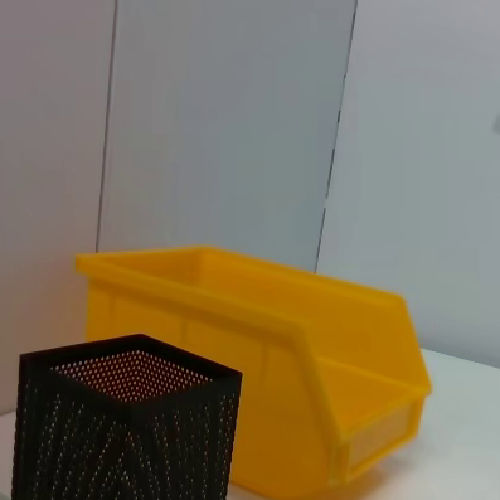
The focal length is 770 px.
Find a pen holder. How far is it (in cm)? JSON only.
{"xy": [122, 472], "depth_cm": 31.5}
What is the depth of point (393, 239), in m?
0.934
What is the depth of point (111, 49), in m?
0.564
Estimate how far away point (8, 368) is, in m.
0.545
